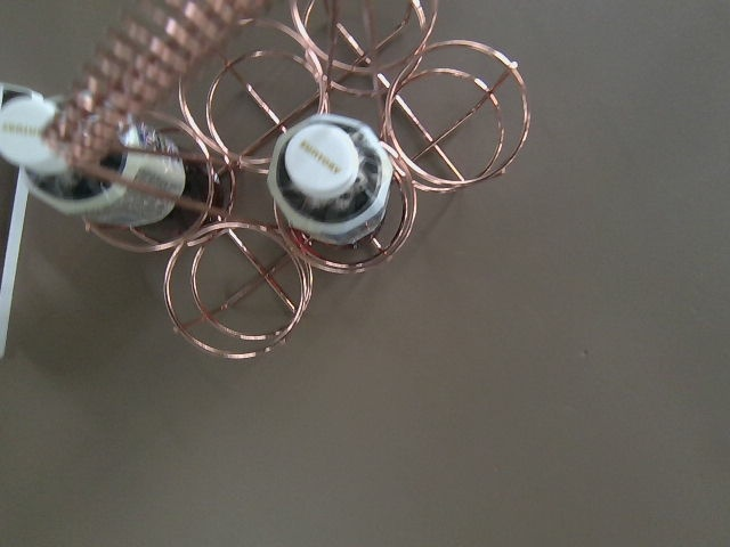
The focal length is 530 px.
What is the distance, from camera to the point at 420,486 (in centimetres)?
47.1

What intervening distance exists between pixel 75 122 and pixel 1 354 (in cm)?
30.0

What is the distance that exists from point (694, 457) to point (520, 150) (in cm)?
31.1

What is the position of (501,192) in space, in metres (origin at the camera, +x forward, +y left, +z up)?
(0.454, -0.116, 0.072)

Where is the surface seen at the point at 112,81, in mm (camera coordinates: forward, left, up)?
(257, 123, 95)

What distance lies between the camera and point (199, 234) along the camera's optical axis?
447mm

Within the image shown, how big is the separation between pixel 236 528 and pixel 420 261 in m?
0.290

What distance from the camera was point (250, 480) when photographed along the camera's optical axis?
0.472 m

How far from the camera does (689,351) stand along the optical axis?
1.514 feet

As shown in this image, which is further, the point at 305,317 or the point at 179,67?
the point at 305,317

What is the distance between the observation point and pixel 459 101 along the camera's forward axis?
45.0cm

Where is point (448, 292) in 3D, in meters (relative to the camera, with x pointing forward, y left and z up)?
(0.460, -0.072, -0.014)

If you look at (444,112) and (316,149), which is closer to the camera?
(316,149)

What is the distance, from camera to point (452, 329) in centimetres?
46.2

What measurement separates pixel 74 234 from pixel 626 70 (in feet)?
1.614

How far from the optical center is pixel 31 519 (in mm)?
476

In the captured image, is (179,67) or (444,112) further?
(444,112)

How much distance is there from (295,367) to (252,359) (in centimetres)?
3.9

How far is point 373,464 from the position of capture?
0.470 metres

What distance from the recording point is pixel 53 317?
463 millimetres

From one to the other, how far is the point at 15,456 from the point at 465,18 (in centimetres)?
54.9
